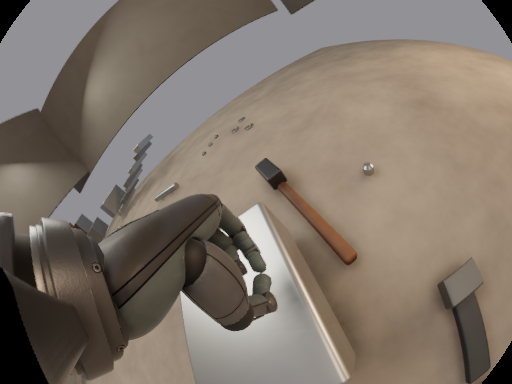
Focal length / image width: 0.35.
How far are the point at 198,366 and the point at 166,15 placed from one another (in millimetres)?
3051

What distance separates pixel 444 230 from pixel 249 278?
35.2cm

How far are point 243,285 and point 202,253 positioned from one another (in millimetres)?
32

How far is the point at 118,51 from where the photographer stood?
1.371 metres

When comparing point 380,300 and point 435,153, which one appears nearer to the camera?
point 380,300

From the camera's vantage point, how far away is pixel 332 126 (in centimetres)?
56.9

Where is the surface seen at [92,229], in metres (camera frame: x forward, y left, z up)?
(1.384, 1.847, -0.424)

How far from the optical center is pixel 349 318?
0.212 metres

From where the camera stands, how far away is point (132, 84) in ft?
5.672

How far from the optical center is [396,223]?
0.262 meters

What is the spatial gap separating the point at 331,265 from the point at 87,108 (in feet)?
10.860

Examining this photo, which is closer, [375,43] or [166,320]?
[166,320]

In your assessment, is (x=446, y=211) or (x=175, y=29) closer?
(x=446, y=211)

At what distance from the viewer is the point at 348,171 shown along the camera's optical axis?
1.348 ft

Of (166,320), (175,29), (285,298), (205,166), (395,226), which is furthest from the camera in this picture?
(175,29)

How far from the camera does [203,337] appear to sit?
19.3cm

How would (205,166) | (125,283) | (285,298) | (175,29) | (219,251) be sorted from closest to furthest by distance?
(125,283) → (219,251) → (285,298) → (205,166) → (175,29)

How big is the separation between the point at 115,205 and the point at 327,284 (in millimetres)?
2319

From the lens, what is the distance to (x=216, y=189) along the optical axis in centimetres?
74.5

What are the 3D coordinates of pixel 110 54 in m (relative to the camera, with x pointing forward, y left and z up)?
(1.343, 2.025, 1.914)

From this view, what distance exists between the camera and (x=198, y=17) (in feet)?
4.799

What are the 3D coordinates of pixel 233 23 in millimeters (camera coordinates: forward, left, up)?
(1630, 303, 2271)

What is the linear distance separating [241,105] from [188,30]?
1.475m
